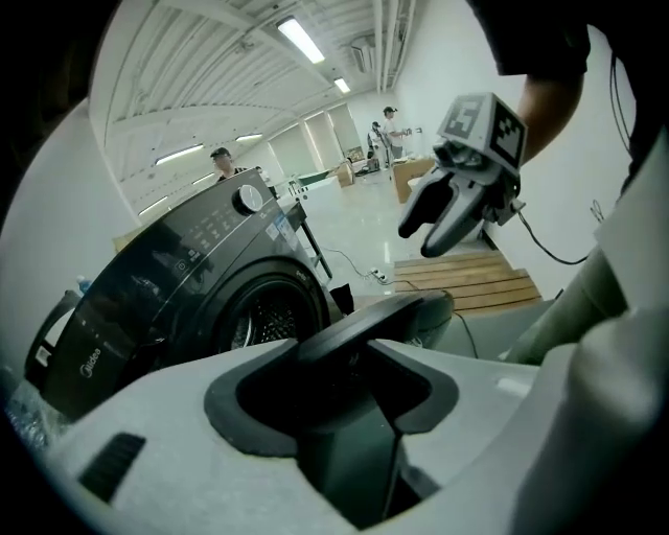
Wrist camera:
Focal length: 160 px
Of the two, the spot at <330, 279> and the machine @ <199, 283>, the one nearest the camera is the machine @ <199, 283>.
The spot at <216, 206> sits 0.24 m from the camera.
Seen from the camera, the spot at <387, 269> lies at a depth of 1.54 m.
